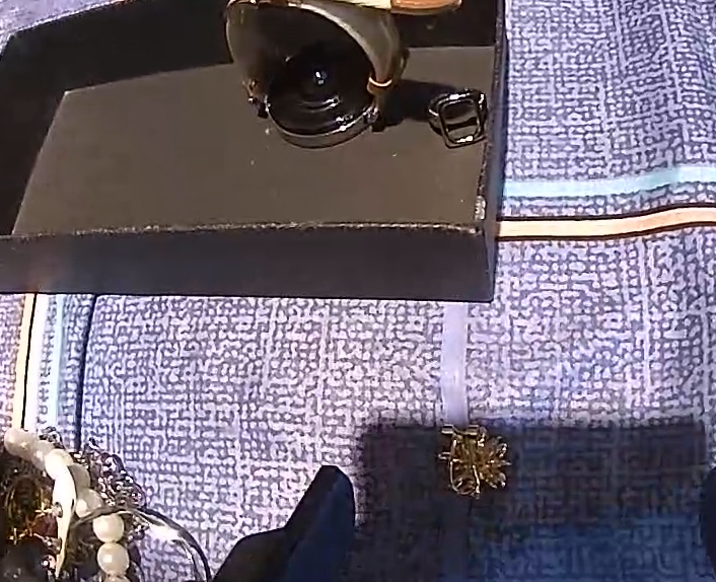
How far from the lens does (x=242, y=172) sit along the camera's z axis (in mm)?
209

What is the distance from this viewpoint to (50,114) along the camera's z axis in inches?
9.82

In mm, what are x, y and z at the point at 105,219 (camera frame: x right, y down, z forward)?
(-96, -26, 220)

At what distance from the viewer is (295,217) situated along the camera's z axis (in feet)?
0.647

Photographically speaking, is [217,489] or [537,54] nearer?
[217,489]

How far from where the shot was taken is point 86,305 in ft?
0.682

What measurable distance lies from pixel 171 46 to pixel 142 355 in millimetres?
116

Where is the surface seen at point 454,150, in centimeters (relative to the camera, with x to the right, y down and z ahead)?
(2.9, -4.4, 18.8)

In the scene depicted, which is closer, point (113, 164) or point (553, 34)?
point (553, 34)

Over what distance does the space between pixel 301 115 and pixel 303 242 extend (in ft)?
0.230

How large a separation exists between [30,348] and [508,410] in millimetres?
173

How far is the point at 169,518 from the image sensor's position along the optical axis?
6.83 inches

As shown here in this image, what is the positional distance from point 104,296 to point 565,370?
0.508 ft

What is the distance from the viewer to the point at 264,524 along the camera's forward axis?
0.542ft

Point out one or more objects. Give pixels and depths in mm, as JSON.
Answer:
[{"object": "small gold brooch", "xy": [472, 461], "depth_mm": 155}, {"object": "black open box", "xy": [220, 258], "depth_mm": 165}, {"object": "watch", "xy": [321, 59], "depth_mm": 199}, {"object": "white pendant", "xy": [57, 514], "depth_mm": 173}]

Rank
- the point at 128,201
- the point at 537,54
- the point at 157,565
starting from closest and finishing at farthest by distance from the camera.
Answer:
the point at 157,565 < the point at 537,54 < the point at 128,201

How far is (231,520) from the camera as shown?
0.168m

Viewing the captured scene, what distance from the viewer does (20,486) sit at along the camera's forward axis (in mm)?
187
